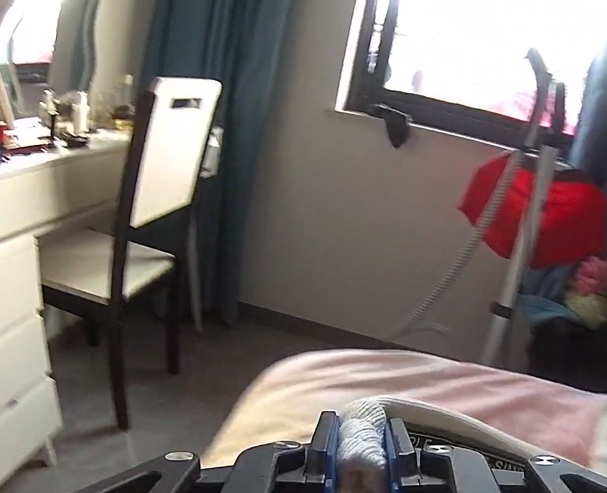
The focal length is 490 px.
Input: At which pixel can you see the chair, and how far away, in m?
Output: 142,220, 1.13 m
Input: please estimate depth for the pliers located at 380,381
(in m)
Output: I don't see the pliers anywhere in the frame.
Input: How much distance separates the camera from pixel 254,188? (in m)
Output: Approx. 1.78 m
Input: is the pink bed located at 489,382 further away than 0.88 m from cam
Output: No
